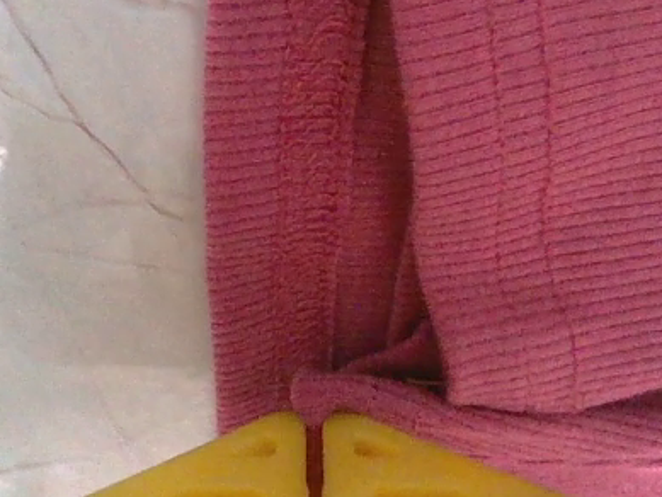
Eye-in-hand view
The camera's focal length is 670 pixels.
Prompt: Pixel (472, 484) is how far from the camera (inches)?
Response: 2.9 inches

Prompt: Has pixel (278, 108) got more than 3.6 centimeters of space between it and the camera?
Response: yes

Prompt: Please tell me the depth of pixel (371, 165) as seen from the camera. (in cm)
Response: 8.5 centimeters

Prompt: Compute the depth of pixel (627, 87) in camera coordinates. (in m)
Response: 0.081 meters

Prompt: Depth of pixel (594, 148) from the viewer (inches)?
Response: 3.3 inches

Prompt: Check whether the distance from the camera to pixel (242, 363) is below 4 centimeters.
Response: no

